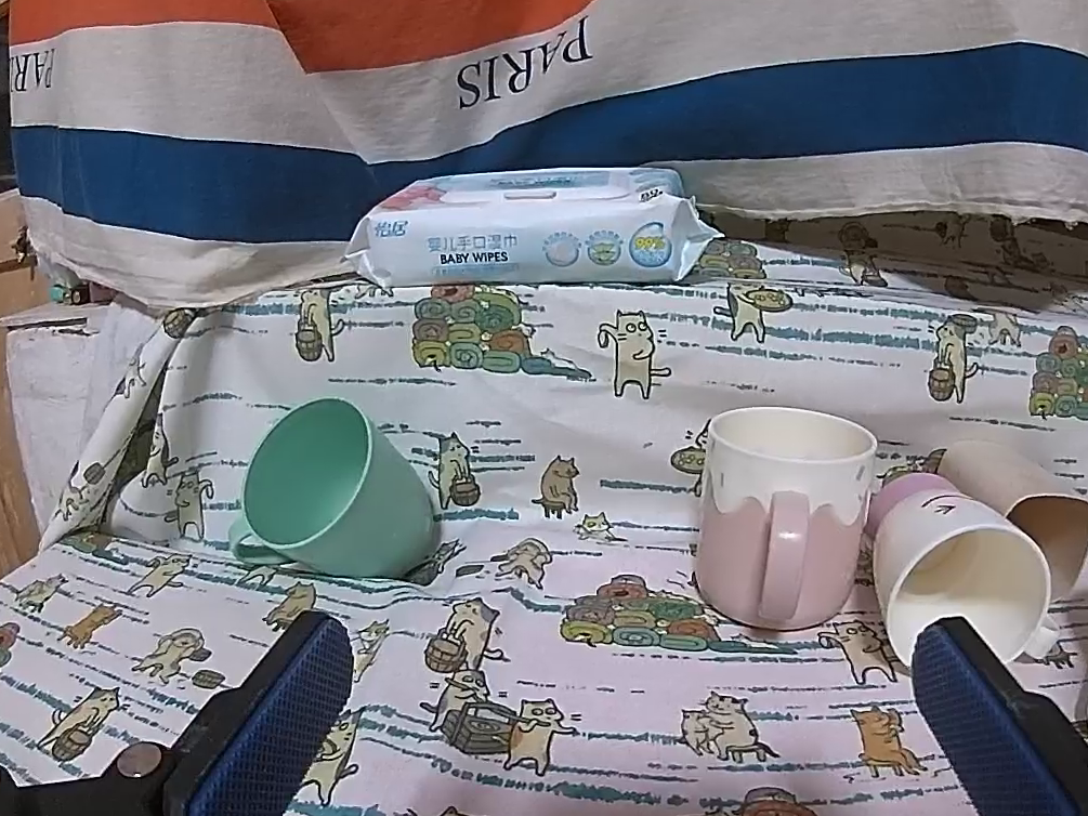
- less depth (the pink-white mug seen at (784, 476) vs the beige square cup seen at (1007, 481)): the pink-white mug
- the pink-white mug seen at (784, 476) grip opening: 77 millimetres
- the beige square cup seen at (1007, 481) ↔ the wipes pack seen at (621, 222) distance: 268 millimetres
